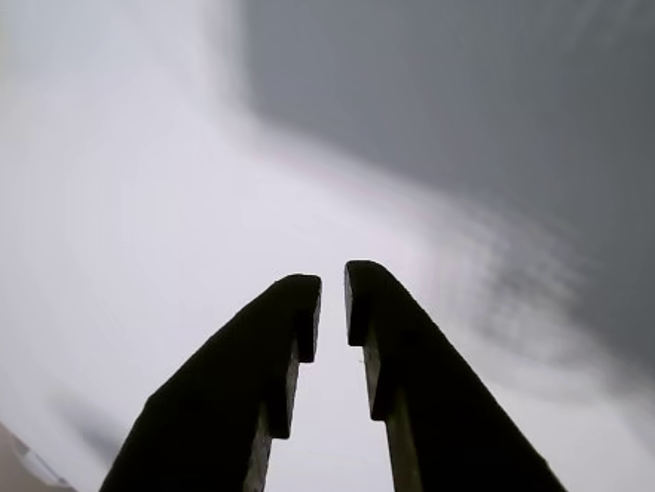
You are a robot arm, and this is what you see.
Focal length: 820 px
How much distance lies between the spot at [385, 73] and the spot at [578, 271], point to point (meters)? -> ~0.05 m
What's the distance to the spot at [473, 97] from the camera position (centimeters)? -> ~15 cm
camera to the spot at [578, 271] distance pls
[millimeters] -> ~149 mm
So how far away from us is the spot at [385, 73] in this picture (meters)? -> ~0.15 m
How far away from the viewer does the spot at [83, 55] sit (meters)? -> ~0.20 m
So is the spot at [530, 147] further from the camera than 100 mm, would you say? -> Yep
